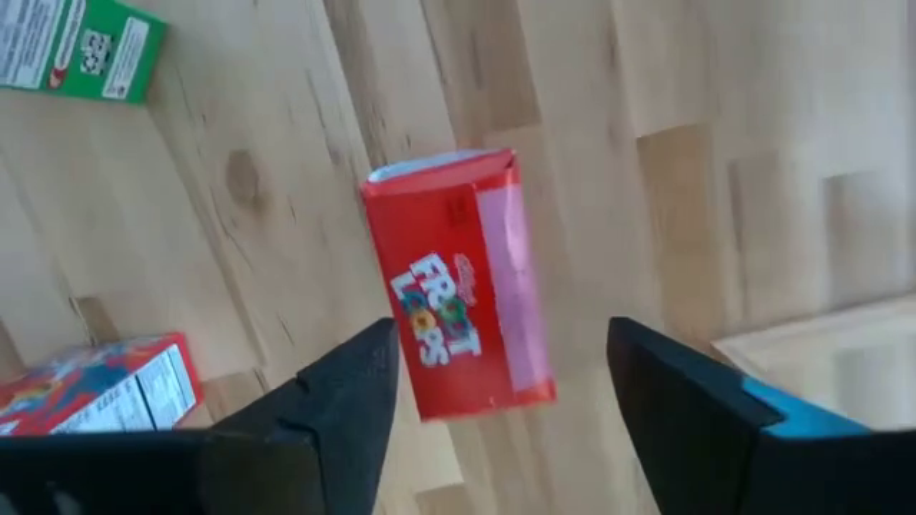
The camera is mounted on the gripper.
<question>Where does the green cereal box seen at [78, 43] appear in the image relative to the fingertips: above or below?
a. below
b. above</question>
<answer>b</answer>
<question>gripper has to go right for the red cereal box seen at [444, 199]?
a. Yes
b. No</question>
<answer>b</answer>
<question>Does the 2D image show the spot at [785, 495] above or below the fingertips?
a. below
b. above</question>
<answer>a</answer>
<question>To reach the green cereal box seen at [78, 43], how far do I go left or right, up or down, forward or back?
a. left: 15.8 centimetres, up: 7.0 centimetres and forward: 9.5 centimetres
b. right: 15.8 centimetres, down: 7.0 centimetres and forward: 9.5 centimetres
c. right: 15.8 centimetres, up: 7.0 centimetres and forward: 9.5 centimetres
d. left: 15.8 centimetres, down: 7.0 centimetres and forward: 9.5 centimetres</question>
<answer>a</answer>
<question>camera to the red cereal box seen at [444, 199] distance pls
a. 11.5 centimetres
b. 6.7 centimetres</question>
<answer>a</answer>
